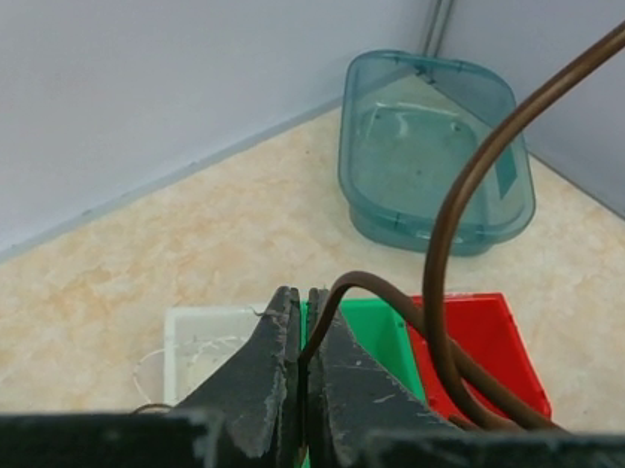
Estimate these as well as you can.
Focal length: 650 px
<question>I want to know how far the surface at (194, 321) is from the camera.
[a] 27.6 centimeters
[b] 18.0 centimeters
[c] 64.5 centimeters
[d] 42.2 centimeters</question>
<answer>c</answer>
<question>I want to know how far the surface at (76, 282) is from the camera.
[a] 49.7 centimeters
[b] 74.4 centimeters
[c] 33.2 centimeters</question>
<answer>b</answer>
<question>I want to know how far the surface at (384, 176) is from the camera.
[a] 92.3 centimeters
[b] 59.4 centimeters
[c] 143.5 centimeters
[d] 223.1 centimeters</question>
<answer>a</answer>
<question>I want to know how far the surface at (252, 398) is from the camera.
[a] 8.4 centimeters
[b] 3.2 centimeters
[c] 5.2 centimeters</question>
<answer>a</answer>
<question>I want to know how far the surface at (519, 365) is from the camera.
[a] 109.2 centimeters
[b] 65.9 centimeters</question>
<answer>b</answer>
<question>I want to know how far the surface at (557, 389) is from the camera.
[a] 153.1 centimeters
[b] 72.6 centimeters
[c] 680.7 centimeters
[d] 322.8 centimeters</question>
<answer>b</answer>
